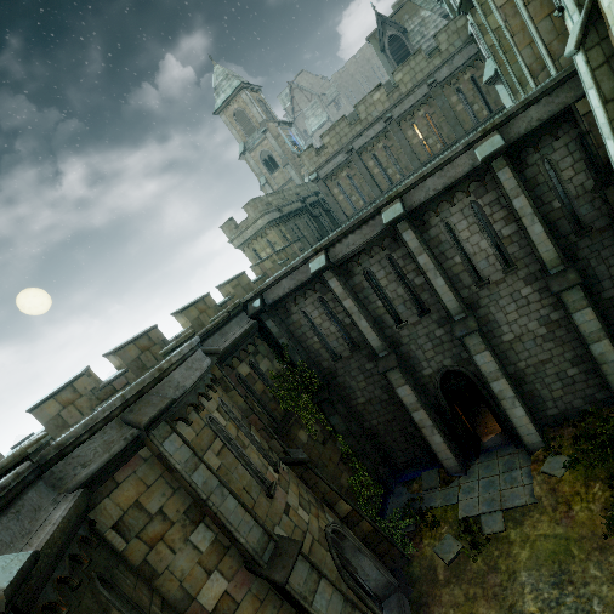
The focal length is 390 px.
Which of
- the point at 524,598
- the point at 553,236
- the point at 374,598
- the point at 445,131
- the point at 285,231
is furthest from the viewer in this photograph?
the point at 285,231

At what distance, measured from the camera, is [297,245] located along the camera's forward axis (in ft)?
102

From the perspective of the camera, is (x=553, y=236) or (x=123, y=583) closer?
(x=123, y=583)

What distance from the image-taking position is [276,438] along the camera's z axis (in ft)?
39.2

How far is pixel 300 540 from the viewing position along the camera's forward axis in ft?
28.5

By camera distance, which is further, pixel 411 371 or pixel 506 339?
pixel 411 371

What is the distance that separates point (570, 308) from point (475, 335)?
9.59ft

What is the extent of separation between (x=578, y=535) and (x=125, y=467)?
37.9 feet

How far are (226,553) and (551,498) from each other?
9.71 m

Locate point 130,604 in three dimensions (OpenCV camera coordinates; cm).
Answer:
(-279, 476, 622)

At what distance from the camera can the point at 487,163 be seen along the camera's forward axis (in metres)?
10.9

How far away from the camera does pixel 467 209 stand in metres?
12.0

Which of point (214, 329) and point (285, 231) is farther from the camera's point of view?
point (285, 231)

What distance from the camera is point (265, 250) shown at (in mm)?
32023

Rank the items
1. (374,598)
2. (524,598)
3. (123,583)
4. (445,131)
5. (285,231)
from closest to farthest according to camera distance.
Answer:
(123,583) < (524,598) < (374,598) < (445,131) < (285,231)

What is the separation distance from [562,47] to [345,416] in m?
13.9

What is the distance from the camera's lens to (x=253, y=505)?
9109 millimetres

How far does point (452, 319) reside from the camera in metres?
13.1

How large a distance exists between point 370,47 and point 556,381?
261 feet

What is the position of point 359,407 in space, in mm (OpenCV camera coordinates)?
(2302, 4321, 16348)

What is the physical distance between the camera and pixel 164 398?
8.12m

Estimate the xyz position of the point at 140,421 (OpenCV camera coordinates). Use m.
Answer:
(-3.11, 2.17, 7.50)

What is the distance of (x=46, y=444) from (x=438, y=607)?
1143 cm
